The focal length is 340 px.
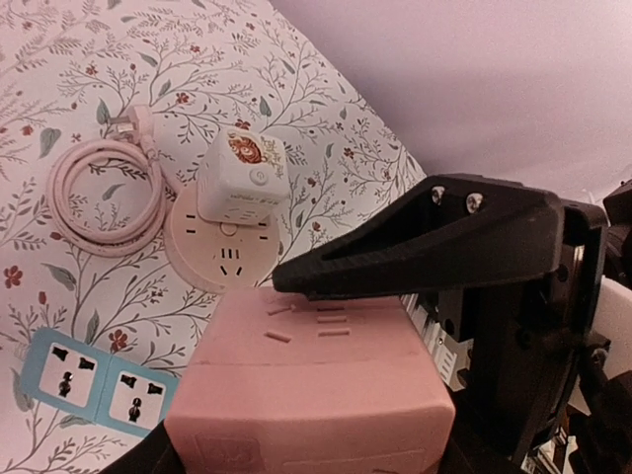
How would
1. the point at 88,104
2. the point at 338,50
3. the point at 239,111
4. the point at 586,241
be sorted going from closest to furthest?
the point at 586,241, the point at 88,104, the point at 239,111, the point at 338,50

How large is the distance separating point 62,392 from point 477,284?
0.230 metres

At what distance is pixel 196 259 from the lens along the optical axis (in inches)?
9.74

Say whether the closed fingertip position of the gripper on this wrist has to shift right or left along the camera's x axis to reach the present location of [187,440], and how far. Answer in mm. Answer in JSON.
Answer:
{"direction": "left", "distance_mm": 26}

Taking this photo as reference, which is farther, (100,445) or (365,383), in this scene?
(100,445)

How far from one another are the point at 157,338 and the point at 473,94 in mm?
589

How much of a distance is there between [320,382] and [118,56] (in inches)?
15.05

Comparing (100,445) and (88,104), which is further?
(88,104)

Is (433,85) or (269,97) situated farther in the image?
(433,85)

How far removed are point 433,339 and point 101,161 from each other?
44.3 centimetres

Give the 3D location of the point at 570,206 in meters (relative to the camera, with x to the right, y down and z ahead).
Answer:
(0.078, -0.008, 0.082)

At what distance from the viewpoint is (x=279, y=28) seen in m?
0.484

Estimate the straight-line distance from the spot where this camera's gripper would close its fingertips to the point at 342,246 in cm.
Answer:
5.1

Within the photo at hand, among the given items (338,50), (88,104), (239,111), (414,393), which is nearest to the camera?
(414,393)

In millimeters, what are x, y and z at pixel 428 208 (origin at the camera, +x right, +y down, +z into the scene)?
(42, -9, 119)

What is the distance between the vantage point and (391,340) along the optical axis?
7.8cm

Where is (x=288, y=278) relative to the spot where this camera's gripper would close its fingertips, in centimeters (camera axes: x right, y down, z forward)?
(-0.7, -4.0, 0.1)

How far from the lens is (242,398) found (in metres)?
0.061

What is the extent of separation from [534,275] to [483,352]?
2.26 inches

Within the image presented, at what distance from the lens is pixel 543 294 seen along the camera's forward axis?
0.313 ft

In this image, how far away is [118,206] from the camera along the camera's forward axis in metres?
0.249

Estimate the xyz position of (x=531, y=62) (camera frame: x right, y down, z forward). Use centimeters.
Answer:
(36.1, -27.9, 42.7)

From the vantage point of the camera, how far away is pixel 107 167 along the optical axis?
0.827 feet

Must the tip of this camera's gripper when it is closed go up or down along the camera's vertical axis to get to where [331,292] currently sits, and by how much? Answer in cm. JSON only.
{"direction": "up", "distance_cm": 3.6}

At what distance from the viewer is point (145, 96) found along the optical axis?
298 millimetres

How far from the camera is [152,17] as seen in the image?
33.5 cm

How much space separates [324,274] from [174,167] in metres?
0.255
